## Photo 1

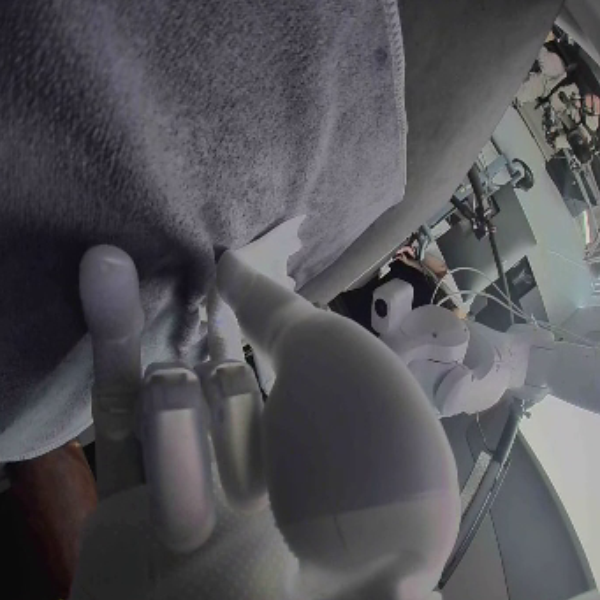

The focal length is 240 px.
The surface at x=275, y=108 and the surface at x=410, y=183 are 0.23m apart.
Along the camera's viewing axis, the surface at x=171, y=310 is 0.13m out.
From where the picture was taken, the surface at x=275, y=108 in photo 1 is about 0.07m away.
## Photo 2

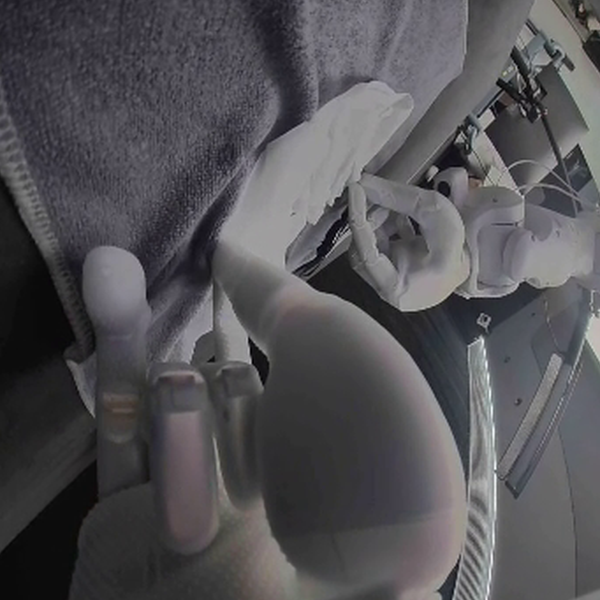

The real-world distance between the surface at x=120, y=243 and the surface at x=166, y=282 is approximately 0.04m.
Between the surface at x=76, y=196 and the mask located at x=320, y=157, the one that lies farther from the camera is the mask located at x=320, y=157.
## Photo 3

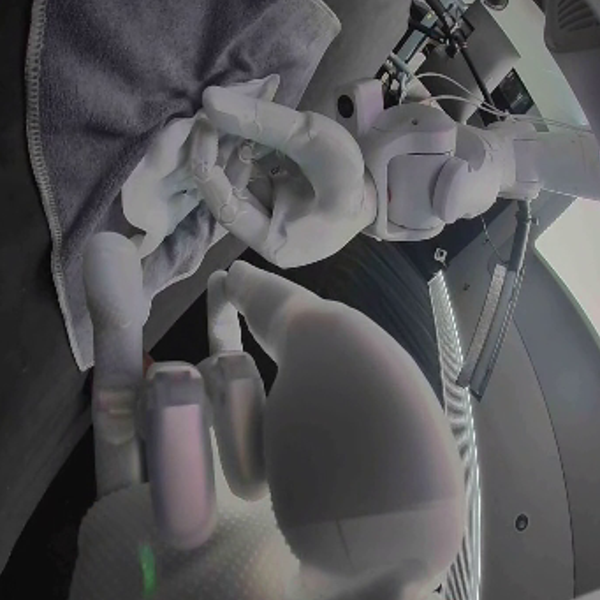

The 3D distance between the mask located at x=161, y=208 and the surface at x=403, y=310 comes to 1.92m.
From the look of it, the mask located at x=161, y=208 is 0.17m from the camera.
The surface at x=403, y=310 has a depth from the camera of 1.83m.
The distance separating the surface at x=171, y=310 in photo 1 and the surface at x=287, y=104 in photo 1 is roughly 0.11m.
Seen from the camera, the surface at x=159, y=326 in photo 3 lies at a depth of 0.34m.
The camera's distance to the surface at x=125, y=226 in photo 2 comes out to 0.07m.
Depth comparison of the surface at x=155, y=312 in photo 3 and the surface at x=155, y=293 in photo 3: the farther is the surface at x=155, y=312 in photo 3.
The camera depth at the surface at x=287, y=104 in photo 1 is 0.07m.
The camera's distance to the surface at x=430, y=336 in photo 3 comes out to 1.90m.
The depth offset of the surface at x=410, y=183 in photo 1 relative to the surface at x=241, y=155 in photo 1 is 0.17m.
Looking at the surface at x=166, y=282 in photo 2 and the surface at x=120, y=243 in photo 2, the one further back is the surface at x=166, y=282 in photo 2.
